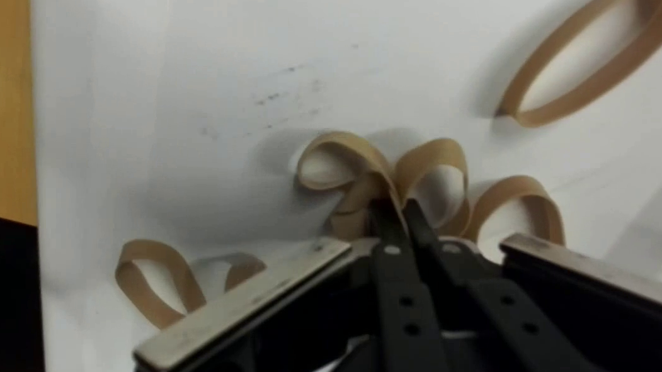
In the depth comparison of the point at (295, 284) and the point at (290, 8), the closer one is the point at (295, 284).
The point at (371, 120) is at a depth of 16.6 centimetres.
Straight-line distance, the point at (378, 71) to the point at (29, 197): 34.6 centimetres.
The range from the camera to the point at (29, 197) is 37.4 centimetres.
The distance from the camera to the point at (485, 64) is 15.4 centimetres.
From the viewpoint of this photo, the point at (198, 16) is 14.8 centimetres away.
